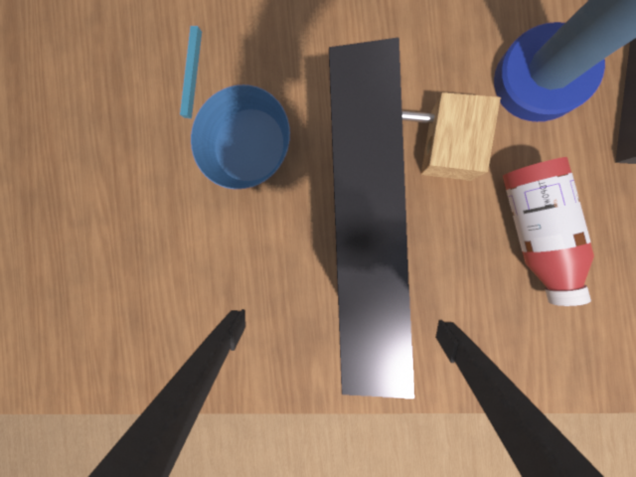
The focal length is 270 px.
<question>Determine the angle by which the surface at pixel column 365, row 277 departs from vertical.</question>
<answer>Roughly 90°</answer>
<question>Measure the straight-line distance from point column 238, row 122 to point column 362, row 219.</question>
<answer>Roughly 24.4 cm</answer>
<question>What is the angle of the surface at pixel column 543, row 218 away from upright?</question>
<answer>Roughly 53°</answer>
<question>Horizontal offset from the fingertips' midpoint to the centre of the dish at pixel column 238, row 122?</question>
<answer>Roughly 19.6 cm</answer>
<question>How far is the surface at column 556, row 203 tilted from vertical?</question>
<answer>Roughly 79°</answer>
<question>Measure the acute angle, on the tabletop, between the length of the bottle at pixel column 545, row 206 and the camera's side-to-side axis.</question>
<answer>Roughly 77°</answer>
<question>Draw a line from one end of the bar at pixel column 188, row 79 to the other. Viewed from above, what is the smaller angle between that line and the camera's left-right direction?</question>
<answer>Roughly 83°</answer>
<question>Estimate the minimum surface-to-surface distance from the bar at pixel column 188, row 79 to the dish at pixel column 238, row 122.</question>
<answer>Roughly 3.3 cm</answer>
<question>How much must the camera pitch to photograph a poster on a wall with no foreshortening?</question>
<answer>Roughly 82°</answer>
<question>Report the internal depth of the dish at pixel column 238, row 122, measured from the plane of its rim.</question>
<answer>Roughly 2.6 cm</answer>
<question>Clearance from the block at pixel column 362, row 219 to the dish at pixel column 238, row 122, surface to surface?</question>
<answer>Roughly 5.5 cm</answer>
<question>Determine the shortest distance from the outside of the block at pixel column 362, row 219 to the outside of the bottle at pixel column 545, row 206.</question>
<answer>Roughly 11.6 cm</answer>
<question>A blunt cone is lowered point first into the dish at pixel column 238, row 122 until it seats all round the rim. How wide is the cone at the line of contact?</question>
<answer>Roughly 11.2 cm</answer>
